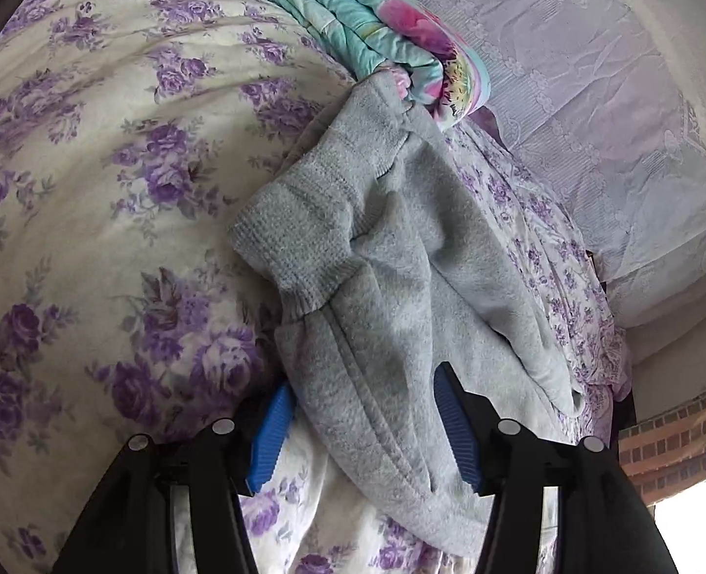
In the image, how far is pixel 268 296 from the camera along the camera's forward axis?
112 mm

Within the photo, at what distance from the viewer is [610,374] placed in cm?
63.0

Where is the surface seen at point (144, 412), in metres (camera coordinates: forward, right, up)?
(0.068, -0.062, -0.037)

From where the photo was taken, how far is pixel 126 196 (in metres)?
0.09

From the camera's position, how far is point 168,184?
10.0 centimetres

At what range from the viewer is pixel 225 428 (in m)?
0.07

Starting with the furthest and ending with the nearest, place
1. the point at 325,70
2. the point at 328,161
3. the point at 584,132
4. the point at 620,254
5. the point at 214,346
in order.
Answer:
the point at 620,254
the point at 584,132
the point at 325,70
the point at 328,161
the point at 214,346

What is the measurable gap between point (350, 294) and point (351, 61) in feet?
0.95

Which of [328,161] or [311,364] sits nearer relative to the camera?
[311,364]

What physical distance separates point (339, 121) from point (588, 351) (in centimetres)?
84.7

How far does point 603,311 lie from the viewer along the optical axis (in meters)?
0.63

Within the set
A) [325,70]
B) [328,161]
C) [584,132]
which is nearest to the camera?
[328,161]

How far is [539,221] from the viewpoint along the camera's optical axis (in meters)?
0.55

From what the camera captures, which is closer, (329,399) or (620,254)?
(329,399)

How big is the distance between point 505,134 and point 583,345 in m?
0.58

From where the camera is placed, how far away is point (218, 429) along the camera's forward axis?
0.07 metres

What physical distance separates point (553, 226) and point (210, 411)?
28.10 inches

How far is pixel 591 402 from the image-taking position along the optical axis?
2.073 feet

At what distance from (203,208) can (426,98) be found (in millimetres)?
270

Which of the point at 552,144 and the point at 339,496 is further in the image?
the point at 552,144

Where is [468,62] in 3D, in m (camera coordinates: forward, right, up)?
(0.289, 0.145, 0.292)

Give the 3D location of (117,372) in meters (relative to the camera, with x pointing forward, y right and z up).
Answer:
(0.067, -0.071, -0.025)

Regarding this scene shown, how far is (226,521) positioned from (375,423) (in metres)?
0.06
